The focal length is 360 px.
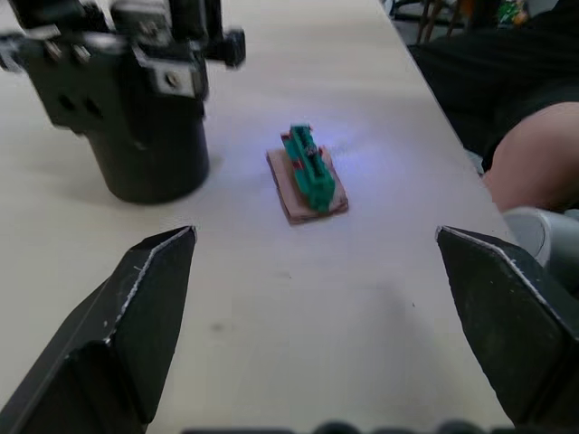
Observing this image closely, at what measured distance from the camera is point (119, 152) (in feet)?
0.440

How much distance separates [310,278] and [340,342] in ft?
0.086

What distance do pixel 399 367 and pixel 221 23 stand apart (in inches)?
5.02

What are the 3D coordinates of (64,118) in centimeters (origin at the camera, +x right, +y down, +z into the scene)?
(-7.8, -3.4, 12.2)

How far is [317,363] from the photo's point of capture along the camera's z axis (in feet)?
0.346

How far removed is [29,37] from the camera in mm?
111

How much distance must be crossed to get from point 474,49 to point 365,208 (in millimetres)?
853

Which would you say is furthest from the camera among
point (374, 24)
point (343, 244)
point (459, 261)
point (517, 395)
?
point (374, 24)

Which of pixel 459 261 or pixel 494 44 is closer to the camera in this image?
pixel 459 261

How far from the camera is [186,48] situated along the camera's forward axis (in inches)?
4.41

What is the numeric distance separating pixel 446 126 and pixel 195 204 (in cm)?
15.1

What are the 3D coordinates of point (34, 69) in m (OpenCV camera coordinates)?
(-0.081, -0.047, 0.111)

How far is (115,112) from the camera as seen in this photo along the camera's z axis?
11.5 cm

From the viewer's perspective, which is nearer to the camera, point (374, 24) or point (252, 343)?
point (252, 343)

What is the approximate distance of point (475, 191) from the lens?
0.166 m

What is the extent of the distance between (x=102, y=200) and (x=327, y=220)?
3.90 inches

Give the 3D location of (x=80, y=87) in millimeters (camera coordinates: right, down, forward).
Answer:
(-66, -41, 111)

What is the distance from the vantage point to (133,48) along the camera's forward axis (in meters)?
0.110

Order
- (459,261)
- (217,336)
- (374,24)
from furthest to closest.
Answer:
1. (374,24)
2. (217,336)
3. (459,261)

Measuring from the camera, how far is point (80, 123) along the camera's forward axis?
0.122 metres

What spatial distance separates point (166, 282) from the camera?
77 millimetres

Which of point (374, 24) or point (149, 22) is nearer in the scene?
point (149, 22)

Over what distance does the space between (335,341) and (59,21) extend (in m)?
0.136
